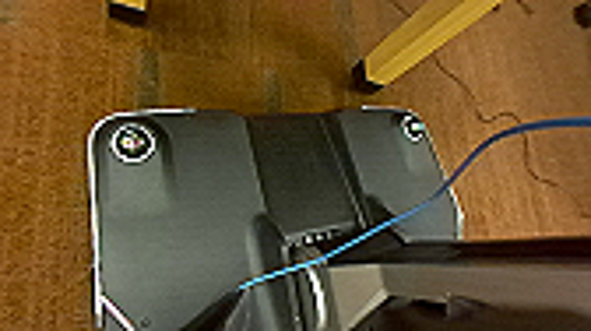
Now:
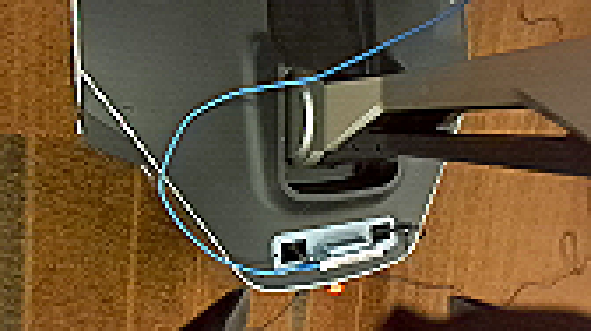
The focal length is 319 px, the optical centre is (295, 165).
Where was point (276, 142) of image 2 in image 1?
[291, 324]
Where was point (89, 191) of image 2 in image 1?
out of view
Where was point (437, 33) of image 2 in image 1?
[413, 169]
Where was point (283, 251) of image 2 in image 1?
out of view
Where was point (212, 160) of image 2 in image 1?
out of view
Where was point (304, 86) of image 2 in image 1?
[309, 269]
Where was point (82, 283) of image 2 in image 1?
out of view
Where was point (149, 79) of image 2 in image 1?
[163, 286]
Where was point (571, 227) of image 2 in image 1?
out of view
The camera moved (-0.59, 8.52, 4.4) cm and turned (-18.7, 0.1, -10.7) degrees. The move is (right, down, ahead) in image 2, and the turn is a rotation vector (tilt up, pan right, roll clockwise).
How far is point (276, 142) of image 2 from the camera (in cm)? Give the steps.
Same point in image 1: (291, 324)
Lens distortion: small
With the camera's turn undone = (291, 324) rotated by (18.7, -0.1, 10.7) degrees = (273, 206)
Disparity in y = 206 - 142 = 64 px
Pixels from centre = 206 - 165 = 41 px
Depth = (focal length × move down - pixels from centre × move ahead) / disparity = (319 × 8.52 - 41 × 4.4) / 64 = (2717.88 - 180.4) / 64 = 2537.48 / 64 = 39.6 cm
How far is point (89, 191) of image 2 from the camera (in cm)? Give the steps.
Same point in image 1: out of view, so can't triangulate
Depth ≈ 62.9 cm
